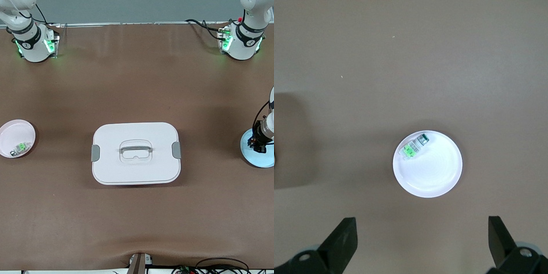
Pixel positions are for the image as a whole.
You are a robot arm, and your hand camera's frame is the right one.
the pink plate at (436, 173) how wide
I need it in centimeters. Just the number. 18.3
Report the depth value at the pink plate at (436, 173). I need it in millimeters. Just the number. 613
